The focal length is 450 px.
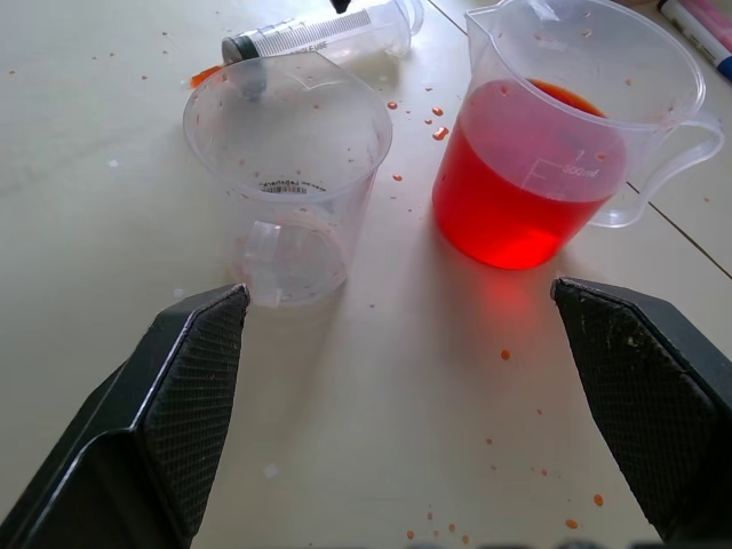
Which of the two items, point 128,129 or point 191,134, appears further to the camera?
point 128,129

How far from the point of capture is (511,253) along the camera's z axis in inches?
9.15

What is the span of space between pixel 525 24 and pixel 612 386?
0.19 m

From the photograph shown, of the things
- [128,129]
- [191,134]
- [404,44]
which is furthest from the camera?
[404,44]

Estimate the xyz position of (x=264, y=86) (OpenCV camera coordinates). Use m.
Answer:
(-0.041, -0.082, 0.194)

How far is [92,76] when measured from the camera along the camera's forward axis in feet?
0.93

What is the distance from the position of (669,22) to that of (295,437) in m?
0.49

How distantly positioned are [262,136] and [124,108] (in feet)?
0.41

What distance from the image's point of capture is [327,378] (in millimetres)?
204

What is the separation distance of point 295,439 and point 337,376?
33 millimetres

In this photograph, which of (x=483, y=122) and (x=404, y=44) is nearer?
(x=483, y=122)

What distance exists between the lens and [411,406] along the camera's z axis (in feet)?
0.67

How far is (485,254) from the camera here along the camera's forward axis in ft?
0.79

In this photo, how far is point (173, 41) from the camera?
310 millimetres

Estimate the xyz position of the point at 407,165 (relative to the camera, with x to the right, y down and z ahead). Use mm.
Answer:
(29, -68, 279)

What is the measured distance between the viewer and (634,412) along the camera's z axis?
0.237 feet

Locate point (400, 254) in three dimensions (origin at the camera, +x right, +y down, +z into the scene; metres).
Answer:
(0.022, -0.011, 0.245)

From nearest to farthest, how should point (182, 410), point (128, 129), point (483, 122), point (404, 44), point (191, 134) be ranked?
point (182, 410) → point (191, 134) → point (483, 122) → point (128, 129) → point (404, 44)

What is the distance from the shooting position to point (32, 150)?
245mm

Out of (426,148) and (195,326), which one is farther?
(426,148)

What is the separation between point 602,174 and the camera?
187mm

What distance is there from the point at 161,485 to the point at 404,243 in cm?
20.1

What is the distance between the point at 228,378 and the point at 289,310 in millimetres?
133
